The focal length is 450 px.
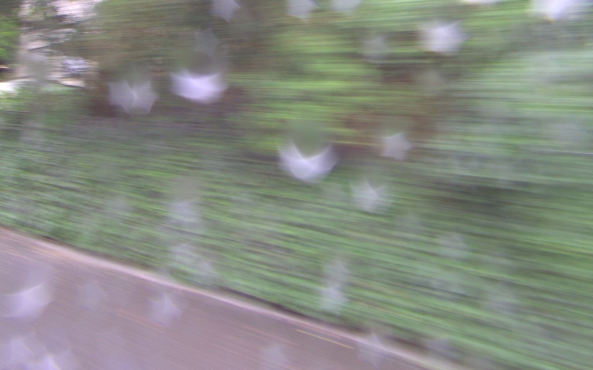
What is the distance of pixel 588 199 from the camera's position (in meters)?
3.53

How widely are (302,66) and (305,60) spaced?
0.33 meters

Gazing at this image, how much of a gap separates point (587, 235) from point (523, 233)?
39 centimetres

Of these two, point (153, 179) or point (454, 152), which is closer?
point (454, 152)

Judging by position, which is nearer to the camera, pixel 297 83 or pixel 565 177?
pixel 565 177

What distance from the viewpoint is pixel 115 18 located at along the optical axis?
131 inches

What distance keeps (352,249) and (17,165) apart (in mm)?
4981

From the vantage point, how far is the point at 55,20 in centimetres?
544

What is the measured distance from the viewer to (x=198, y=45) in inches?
182

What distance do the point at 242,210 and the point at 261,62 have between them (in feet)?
4.73

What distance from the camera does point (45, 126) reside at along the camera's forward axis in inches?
206

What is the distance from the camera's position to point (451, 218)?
3.75m

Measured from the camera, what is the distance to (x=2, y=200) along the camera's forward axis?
248 inches

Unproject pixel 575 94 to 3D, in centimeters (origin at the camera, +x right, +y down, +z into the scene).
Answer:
(183, -58, 309)

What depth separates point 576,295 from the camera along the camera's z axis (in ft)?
10.8

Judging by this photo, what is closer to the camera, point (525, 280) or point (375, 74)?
point (525, 280)

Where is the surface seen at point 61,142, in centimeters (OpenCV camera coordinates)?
(-334, -58, 609)

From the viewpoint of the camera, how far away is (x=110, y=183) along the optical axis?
5.44 m

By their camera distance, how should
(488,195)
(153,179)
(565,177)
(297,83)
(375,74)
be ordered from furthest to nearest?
(153,179), (375,74), (297,83), (488,195), (565,177)

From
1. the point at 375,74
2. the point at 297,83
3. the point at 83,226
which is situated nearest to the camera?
the point at 297,83

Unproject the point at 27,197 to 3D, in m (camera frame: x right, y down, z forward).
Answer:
(-3.84, 0.18, 6.09)

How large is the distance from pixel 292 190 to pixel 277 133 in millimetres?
568

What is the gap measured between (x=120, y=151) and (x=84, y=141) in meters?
0.70
